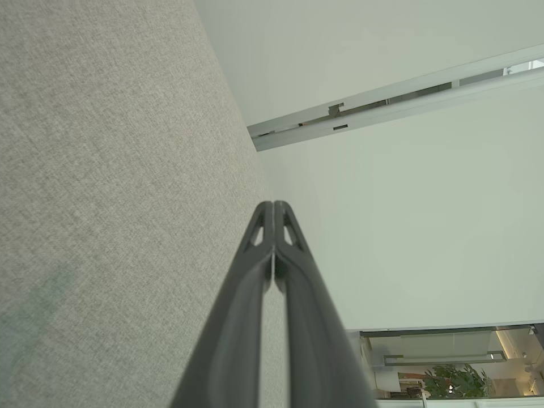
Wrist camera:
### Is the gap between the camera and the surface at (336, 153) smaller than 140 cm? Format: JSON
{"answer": true}

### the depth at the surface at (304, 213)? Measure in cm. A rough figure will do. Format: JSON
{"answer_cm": 85}

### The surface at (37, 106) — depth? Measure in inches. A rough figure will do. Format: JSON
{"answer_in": 5}

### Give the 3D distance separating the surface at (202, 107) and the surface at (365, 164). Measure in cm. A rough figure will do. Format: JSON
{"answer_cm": 54}

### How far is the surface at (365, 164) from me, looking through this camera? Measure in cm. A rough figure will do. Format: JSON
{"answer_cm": 72}

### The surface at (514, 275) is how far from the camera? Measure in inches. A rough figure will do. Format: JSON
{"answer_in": 34}

